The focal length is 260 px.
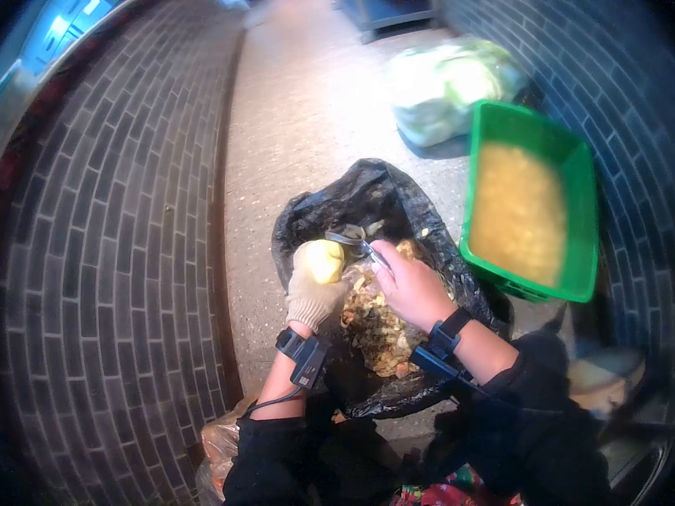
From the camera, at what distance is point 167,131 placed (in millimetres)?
845

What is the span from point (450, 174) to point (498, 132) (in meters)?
0.255

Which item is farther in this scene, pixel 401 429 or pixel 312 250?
pixel 401 429

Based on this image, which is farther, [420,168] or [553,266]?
[420,168]

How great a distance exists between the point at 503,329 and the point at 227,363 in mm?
991

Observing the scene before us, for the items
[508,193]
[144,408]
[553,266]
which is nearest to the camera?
[144,408]

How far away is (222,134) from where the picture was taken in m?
1.257

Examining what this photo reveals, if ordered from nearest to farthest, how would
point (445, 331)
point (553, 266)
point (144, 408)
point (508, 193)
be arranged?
point (445, 331) → point (144, 408) → point (553, 266) → point (508, 193)

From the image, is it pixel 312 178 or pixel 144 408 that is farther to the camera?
pixel 312 178

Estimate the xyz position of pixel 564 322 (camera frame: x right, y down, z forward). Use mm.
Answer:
(825, 248, 641)

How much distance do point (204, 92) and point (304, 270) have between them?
54.69 inches

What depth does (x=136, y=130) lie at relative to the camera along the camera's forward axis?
26.37 inches

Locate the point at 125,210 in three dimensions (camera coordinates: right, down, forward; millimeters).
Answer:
(-678, -139, 618)

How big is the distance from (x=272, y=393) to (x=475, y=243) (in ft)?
2.205

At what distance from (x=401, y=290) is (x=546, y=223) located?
65.9cm

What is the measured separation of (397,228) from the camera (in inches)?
32.62

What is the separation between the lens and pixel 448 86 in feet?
2.117

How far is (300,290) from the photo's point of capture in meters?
0.387

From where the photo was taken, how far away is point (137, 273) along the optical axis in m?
0.623

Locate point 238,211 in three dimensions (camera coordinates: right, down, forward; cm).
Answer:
(-46.4, -19.6, 114.7)

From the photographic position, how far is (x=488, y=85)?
59.2 centimetres

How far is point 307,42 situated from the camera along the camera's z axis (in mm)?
1343

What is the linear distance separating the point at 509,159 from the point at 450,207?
287 millimetres
